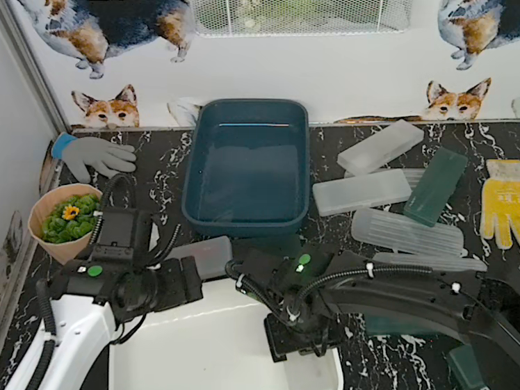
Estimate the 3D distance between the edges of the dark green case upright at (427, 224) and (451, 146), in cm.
19.8
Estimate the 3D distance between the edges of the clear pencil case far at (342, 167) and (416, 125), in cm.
22.2
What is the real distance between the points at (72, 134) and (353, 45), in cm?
69.5
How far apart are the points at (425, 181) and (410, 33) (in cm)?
31.4
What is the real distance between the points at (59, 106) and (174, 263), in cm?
66.7
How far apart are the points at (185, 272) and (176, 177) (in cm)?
42.1
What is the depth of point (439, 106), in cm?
126.0
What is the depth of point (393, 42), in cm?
112.9
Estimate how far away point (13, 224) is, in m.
1.052
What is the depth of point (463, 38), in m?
1.119
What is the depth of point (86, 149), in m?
1.189
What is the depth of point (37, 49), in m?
1.098
